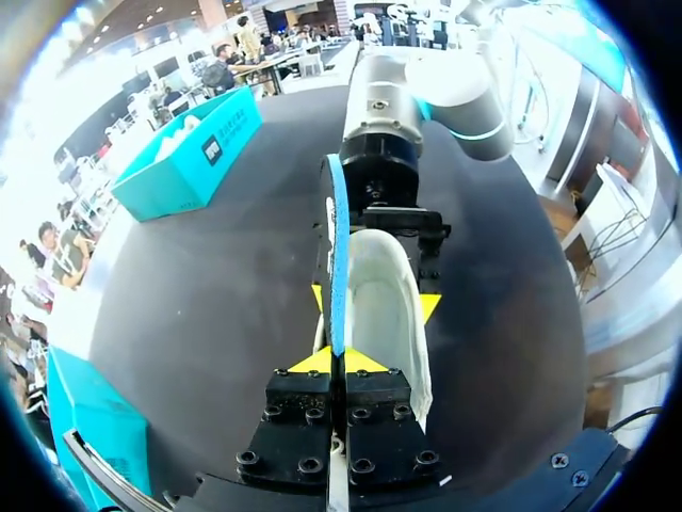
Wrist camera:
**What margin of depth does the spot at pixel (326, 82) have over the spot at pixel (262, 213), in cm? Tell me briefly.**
By about 149.2 centimeters.

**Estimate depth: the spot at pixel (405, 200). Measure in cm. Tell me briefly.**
19.0 centimeters or so.

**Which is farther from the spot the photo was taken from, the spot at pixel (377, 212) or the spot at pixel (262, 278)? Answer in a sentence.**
The spot at pixel (262, 278) lies farther out.

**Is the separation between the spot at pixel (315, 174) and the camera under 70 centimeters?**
Yes.

